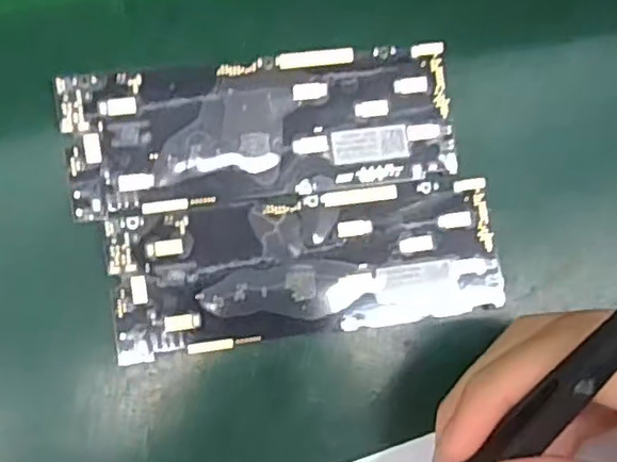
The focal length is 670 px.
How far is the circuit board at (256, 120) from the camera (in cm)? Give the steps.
Opposite edges: (67, 150), (448, 102)
Physical size ≈ 12.3 cm
Size in the image = √((448 - 67)² + (150 - 102)²) = 384 px
Distance = focal length · physical size / size in the image = 670 · 12.3 / 384 = 21.5 cm
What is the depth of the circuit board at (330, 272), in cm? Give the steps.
Opposite edges: (112, 295), (495, 236)
Physical size ≈ 12.4 cm
Size in the image = √((495 - 112)² + (295 - 236)²) = 388 px
Distance = focal length · physical size / size in the image = 670 · 12.4 / 388 = 21.4 cm
